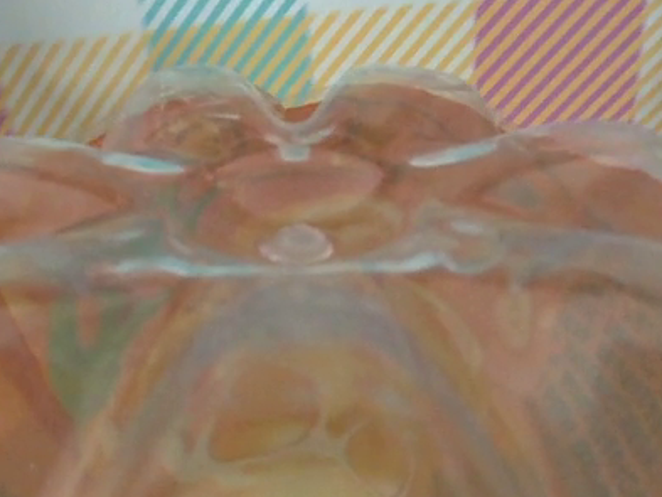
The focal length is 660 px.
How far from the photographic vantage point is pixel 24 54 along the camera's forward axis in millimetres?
352

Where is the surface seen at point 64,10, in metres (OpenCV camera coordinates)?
(-0.141, -0.126, 0.343)

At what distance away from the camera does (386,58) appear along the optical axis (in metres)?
0.357

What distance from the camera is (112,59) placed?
0.354 m

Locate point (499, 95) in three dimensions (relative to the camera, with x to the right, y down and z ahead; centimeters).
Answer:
(9.2, -8.4, 36.6)

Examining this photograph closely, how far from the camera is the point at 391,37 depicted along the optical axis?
352 millimetres

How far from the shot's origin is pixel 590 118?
0.373 m

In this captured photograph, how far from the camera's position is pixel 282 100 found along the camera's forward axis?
364 mm

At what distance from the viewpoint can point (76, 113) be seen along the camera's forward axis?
1.200 feet

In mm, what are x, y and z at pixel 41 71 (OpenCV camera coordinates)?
(-160, -98, 356)

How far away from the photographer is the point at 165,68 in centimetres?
35.6

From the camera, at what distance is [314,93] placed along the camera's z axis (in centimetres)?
36.3

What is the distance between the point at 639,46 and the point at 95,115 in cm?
29.8

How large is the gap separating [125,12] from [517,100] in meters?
0.217
